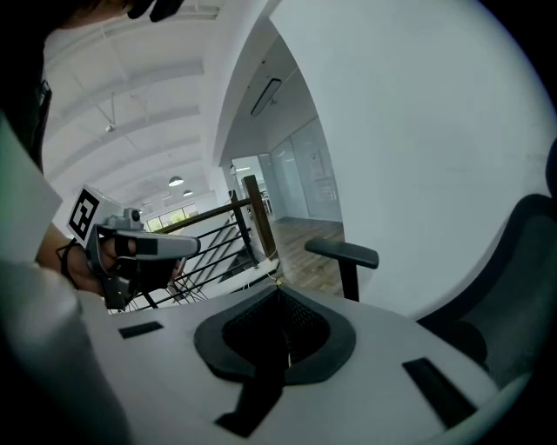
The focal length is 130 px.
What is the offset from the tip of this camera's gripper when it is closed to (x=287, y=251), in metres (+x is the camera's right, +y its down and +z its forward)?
(0.184, 0.438, 2.053)

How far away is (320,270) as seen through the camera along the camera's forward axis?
4.875ft

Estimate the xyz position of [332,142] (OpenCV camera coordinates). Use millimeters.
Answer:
(213, -310, 443)

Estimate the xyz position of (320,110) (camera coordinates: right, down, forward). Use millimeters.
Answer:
(173, -441, 416)

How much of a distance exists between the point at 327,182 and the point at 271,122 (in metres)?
2.21

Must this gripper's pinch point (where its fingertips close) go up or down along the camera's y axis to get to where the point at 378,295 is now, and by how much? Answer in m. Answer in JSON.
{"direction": "down", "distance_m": 0.288}

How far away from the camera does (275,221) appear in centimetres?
426.2

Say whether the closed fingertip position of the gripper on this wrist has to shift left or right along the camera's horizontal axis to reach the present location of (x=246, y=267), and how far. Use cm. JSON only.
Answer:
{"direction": "left", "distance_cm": 42.5}

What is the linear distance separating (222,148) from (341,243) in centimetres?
279.8

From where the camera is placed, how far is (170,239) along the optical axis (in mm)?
129

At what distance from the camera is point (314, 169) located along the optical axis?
9.444 feet

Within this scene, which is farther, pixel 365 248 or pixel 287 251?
pixel 287 251

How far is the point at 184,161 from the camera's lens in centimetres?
450.4

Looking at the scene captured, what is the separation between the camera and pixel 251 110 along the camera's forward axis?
237.9 cm

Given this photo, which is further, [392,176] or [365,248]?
[365,248]

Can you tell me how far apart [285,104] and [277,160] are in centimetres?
175.4

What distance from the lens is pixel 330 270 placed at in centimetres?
143.5

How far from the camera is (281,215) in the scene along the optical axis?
456.4 centimetres

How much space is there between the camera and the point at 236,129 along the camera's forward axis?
2.87 m

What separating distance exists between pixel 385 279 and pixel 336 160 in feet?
1.72

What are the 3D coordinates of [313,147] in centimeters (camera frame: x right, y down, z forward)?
(82.1, -167.5, 266.1)

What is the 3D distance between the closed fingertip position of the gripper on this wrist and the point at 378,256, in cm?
39.0

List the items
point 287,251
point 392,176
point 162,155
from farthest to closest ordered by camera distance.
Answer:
point 162,155
point 287,251
point 392,176

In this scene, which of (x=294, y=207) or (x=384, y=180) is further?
(x=294, y=207)

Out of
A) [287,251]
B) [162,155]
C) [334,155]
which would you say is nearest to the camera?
[334,155]

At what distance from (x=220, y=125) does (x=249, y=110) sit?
1.39 meters

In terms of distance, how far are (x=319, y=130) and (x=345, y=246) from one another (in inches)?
112.62
